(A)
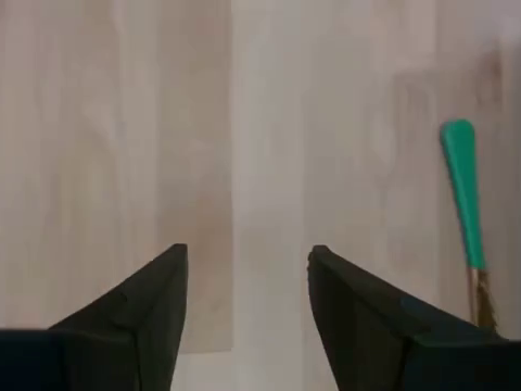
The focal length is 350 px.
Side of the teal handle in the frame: right.
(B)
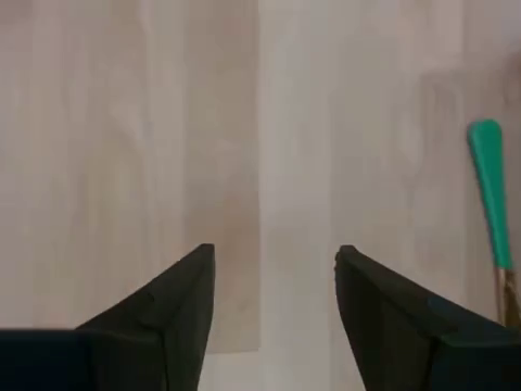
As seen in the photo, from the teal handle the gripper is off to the left.
